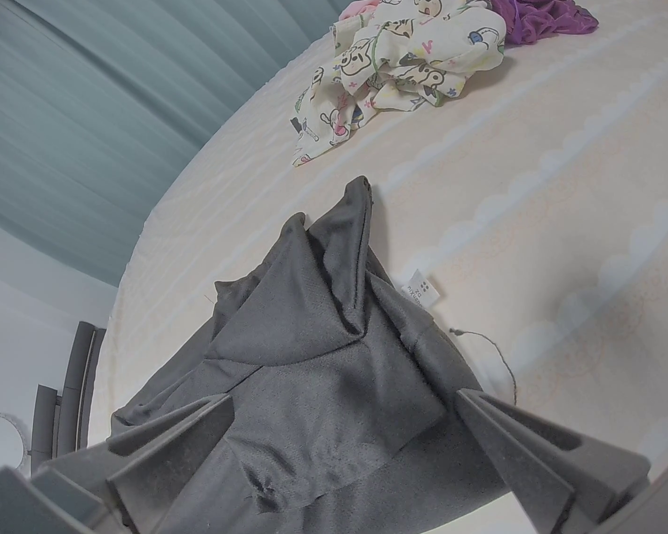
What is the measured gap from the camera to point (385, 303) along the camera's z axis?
13.4 centimetres

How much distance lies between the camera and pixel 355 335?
0.433 ft

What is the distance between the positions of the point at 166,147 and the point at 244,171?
139.8cm

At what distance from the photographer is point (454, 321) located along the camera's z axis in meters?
0.123

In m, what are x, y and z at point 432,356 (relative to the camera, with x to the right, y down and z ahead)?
(0.048, 0.043, 0.109)

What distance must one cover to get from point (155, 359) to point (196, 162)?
898 millimetres

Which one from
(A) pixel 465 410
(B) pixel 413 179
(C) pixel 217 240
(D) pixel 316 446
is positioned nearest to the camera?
(A) pixel 465 410

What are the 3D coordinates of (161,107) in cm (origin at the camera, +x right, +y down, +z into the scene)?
(-103.5, -96.4, 112.5)

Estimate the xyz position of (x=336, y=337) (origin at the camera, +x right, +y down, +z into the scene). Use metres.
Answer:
(0.001, 0.040, 0.135)

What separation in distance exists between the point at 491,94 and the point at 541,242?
0.161 m

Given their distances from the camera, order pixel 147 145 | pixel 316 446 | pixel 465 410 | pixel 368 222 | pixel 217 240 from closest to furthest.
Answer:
pixel 465 410, pixel 316 446, pixel 368 222, pixel 217 240, pixel 147 145

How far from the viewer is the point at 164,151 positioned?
4.309 feet

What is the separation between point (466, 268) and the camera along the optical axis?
131 millimetres

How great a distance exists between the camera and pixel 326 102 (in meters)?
0.241

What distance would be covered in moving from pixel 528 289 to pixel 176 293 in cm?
46.3

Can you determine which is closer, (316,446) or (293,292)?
(316,446)

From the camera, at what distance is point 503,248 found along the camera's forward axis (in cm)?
12.3

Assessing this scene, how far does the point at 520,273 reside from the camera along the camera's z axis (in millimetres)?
112

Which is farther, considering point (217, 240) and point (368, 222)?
point (217, 240)

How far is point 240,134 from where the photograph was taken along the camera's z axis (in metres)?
0.632

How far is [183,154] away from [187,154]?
0.096ft

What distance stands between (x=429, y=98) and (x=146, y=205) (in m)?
2.029

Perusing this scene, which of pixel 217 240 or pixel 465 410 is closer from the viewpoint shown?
pixel 465 410
